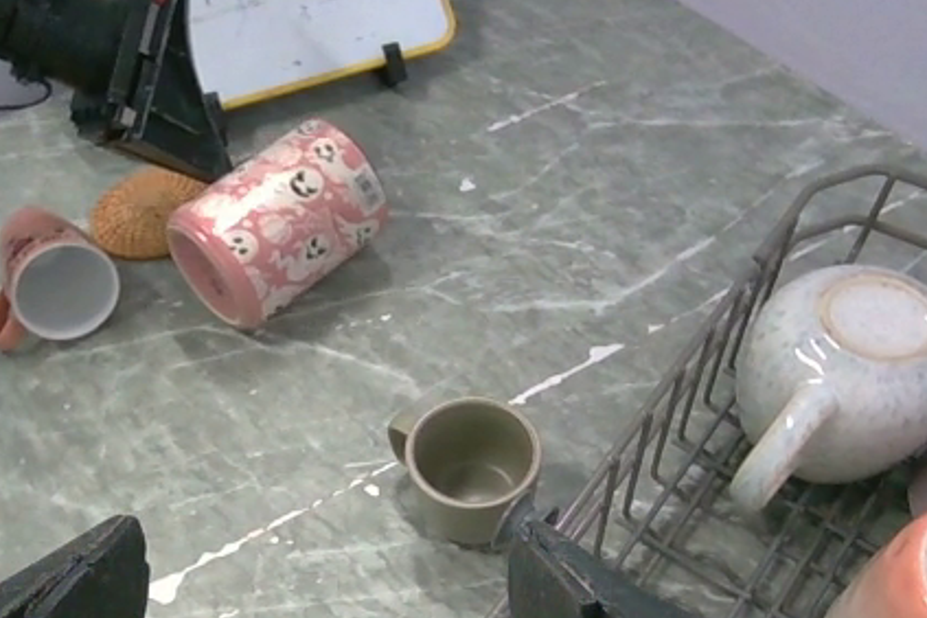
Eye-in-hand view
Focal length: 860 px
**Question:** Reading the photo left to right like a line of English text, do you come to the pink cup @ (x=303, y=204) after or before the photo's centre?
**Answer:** before

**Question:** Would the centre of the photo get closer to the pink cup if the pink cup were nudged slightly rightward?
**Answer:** yes

